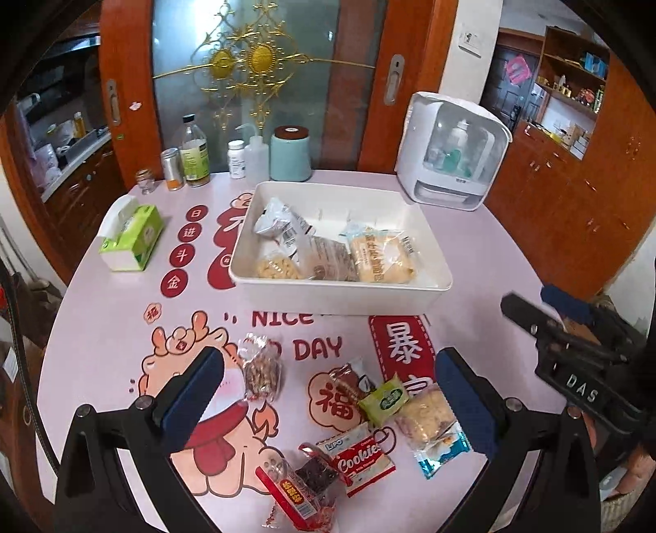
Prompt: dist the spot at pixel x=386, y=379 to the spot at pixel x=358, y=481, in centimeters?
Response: 15.0 cm

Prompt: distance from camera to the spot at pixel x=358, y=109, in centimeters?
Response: 59.1 cm

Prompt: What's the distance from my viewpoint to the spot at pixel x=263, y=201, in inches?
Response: 18.5 in

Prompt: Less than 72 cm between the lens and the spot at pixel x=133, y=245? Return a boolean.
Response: True

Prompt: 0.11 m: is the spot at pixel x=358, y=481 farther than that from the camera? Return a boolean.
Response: True

